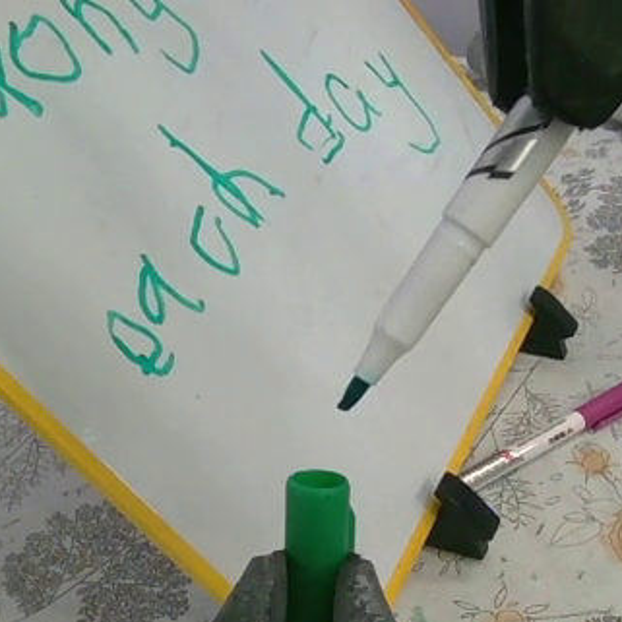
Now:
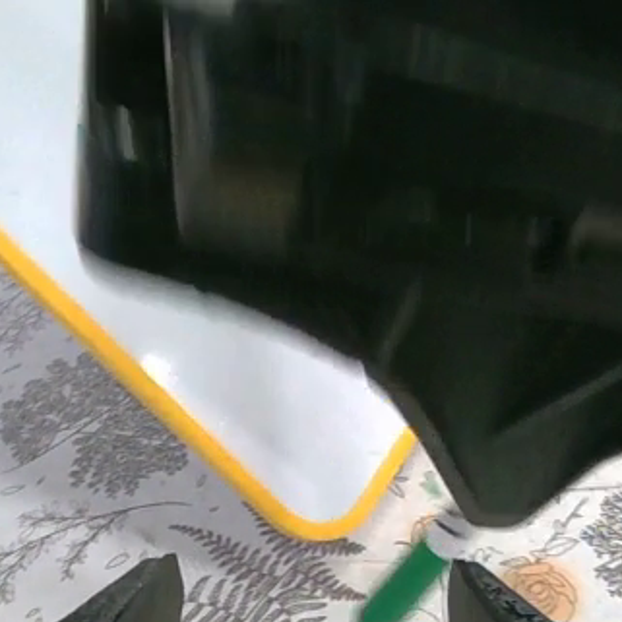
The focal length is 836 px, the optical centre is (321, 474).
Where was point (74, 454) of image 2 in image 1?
[79, 603]
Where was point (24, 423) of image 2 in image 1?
[27, 575]
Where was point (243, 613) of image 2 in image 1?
out of view
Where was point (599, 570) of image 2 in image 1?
out of view
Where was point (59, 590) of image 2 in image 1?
out of view
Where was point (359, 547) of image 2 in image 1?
out of view
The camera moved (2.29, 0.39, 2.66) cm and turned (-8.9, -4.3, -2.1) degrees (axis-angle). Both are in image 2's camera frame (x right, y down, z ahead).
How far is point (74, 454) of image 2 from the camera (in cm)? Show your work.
Same point in image 1: (79, 603)
Lens distortion: small
Corrected for the turn = (79, 603) rotated by (8.9, 4.3, 2.1) degrees = (146, 463)
Shift in x = 146 - 74 = 72 px
Pixels from centre = 146 - 321 = -175 px
Depth = (focal length * move right - pixels from centre * move ahead) / shift = (836 * 2.29 - (-175) * 2.66) / 72 = (1914.44 - (-465.5)) / 72 = 2379.94 / 72 = 33.1 cm
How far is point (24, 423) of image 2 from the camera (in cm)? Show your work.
Same point in image 1: (27, 575)
Lens distortion: small
Corrected for the turn = (27, 575) rotated by (8.9, 4.3, 2.1) degrees = (96, 434)
Shift in x = 96 - 24 = 72 px
Pixels from centre = 96 - 321 = -225 px
Depth = (focal length * move right - pixels from centre * move ahead) / shift = (836 * 2.29 - (-225) * 2.66) / 72 = (1914.44 - (-598.5)) / 72 = 2512.94 / 72 = 34.9 cm
